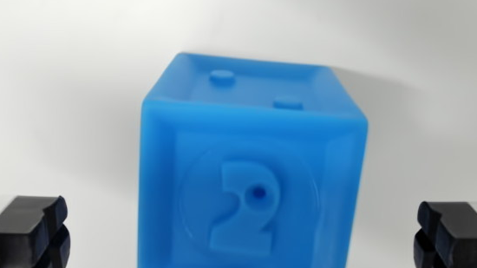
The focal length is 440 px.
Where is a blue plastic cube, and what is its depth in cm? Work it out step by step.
Position in the image: (253, 143)
Endpoints: (140, 170), (357, 187)
Span in the image = √((357 - 140)² + (187 - 170)²) = 218 px
True span ≈ 5.5 cm
Distance = focal length × true span / span in the image = 440 × 5.5 / 218 = 11.1 cm
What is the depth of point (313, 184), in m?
0.11
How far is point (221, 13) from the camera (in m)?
0.15
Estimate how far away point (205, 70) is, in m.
0.14
